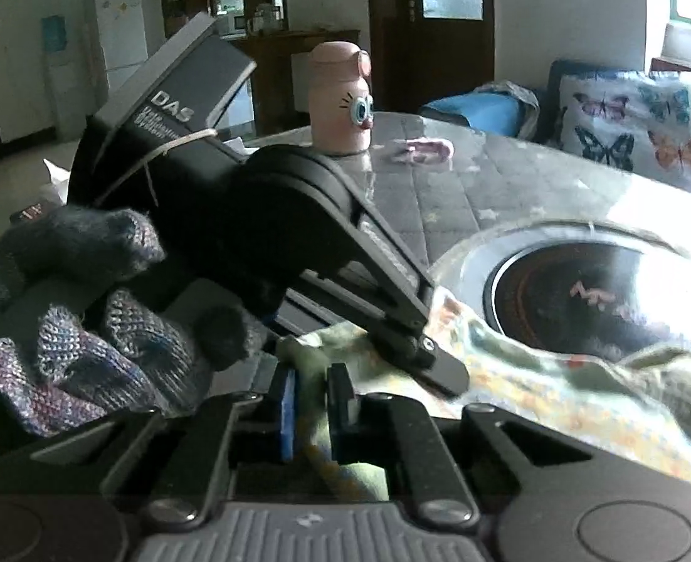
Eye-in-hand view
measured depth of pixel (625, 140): 1.4 m.
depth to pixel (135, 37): 3.7 m.
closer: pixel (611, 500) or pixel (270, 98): Pixel (611, 500).
